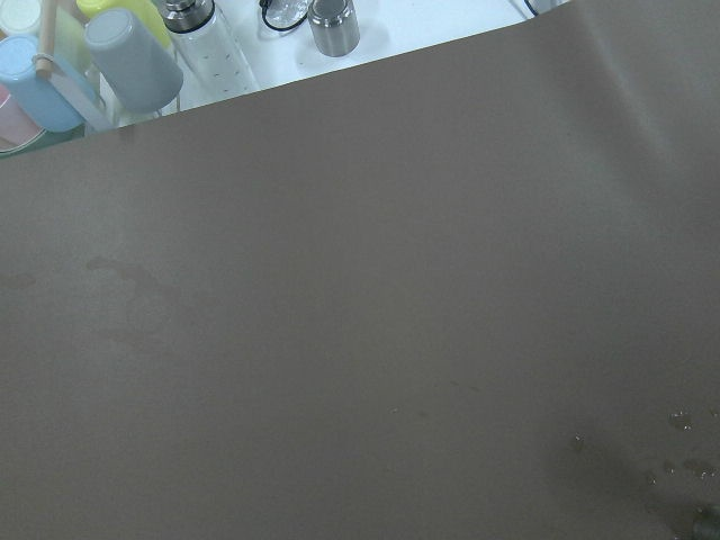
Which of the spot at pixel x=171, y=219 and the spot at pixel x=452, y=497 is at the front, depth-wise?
spot at pixel x=452, y=497
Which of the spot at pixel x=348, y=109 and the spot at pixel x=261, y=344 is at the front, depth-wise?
spot at pixel x=261, y=344
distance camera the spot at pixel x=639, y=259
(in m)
0.402
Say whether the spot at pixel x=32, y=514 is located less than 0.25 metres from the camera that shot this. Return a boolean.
false
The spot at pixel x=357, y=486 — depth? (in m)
0.376
